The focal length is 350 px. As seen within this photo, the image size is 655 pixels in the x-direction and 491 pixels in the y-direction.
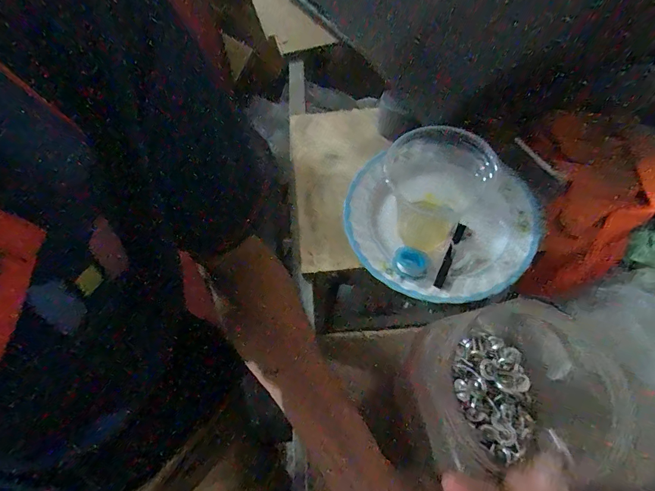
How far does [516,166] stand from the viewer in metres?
0.503

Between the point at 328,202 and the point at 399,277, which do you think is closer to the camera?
the point at 399,277

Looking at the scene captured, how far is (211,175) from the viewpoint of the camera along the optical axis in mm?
358

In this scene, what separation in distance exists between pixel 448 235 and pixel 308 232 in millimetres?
192

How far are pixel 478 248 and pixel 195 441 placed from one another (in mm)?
432

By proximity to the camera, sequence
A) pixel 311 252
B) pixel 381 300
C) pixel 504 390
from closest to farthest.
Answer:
pixel 504 390
pixel 381 300
pixel 311 252

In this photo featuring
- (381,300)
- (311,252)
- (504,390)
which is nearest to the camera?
(504,390)

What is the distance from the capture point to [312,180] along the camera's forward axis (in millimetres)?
550

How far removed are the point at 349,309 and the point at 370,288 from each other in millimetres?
38

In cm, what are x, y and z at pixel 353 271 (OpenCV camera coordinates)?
(3.4, 3.4, 45.8)

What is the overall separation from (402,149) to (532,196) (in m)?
0.190

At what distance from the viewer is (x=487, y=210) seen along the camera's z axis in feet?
1.578

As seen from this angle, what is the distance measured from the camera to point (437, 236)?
46.6 centimetres

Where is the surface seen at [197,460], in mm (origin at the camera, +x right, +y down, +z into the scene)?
(-161, 266, 435)

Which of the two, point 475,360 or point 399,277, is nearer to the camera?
point 475,360

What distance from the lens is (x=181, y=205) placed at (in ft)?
1.179

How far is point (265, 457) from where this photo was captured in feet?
1.449

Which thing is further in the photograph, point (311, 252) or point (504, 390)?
point (311, 252)

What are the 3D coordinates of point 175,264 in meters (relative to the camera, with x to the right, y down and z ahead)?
(-0.161, 0.020, 0.371)

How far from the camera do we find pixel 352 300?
0.445 meters

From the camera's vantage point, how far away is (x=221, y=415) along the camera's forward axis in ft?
1.456

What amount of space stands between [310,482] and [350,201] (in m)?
0.343

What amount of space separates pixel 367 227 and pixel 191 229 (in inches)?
8.99
